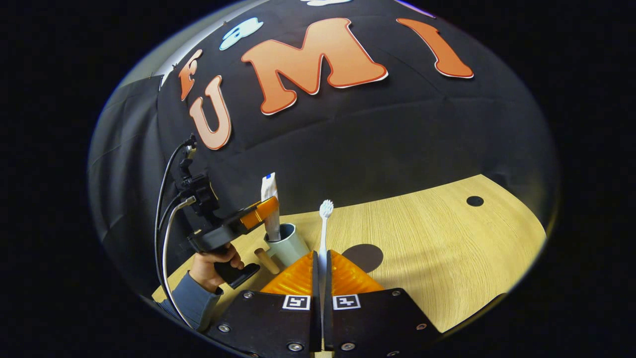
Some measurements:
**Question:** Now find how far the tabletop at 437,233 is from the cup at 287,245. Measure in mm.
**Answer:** Somewhere around 309 mm.

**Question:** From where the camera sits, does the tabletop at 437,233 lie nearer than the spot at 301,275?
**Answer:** No

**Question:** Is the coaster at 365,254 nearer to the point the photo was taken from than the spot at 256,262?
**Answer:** Yes

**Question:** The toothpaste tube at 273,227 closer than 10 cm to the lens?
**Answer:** No

